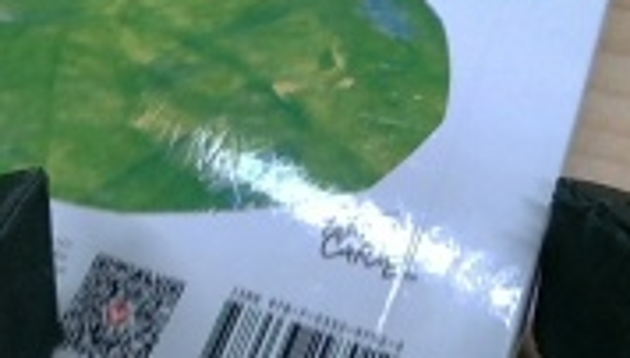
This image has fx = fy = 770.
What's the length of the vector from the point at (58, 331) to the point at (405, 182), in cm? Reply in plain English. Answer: The real-world distance between the point at (58, 331) and the point at (405, 182) is approximately 5 cm.
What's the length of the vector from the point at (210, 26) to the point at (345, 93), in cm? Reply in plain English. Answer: The real-world distance between the point at (210, 26) and the point at (345, 93) is approximately 3 cm.
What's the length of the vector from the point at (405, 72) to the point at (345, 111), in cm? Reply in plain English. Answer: The real-world distance between the point at (405, 72) and the point at (345, 111) is approximately 1 cm.
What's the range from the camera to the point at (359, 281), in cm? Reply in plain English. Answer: Looking through the camera, the point at (359, 281) is about 9 cm away.
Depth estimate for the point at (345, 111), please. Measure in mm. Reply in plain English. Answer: The camera sees the point at (345, 111) at a depth of 107 mm.
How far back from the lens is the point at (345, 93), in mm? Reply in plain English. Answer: Along the camera's viewing axis, the point at (345, 93) is 109 mm out.
